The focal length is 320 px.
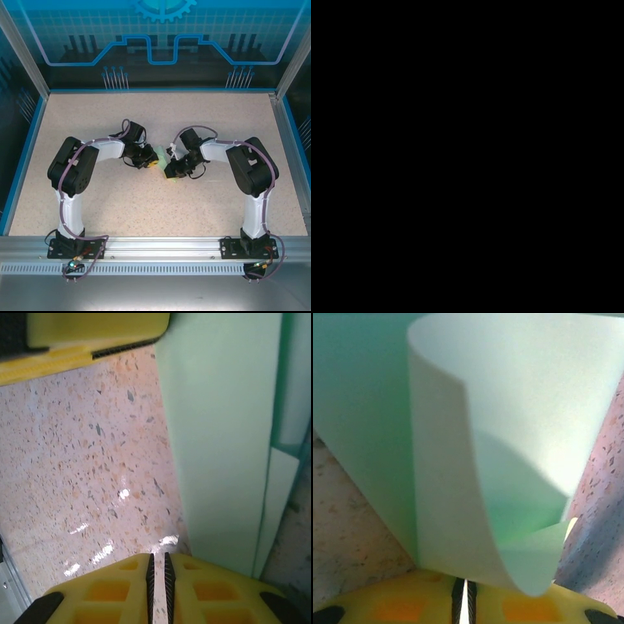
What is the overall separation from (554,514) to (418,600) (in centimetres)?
5.7

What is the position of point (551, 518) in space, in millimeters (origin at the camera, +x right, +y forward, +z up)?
(27, 107, -16)

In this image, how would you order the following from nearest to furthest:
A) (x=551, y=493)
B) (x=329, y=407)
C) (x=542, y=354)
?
1. (x=329, y=407)
2. (x=542, y=354)
3. (x=551, y=493)

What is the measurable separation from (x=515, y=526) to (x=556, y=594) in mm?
28

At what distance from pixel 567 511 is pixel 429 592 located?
2.49 inches

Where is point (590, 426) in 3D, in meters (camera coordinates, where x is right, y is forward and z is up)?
(0.036, 0.097, 0.013)

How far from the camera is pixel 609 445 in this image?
0.119 m

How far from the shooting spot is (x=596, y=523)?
0.152 m

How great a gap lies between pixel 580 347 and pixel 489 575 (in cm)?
5.8

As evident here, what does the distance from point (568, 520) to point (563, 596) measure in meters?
0.053

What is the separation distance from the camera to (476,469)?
2.95 inches

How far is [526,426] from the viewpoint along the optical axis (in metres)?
0.078

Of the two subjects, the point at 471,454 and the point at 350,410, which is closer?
the point at 350,410

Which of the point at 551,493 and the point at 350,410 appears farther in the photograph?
the point at 551,493

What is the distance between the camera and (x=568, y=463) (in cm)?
9.9

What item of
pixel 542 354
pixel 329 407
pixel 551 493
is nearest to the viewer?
pixel 329 407

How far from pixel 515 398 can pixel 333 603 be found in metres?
0.057

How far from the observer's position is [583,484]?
121 millimetres

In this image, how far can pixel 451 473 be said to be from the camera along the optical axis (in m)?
0.071

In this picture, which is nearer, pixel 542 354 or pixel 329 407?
pixel 329 407

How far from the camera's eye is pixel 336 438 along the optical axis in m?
0.051

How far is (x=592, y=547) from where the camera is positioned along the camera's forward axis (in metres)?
0.166

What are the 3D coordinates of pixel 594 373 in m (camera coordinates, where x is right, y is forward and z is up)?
(0.033, 0.084, 0.025)
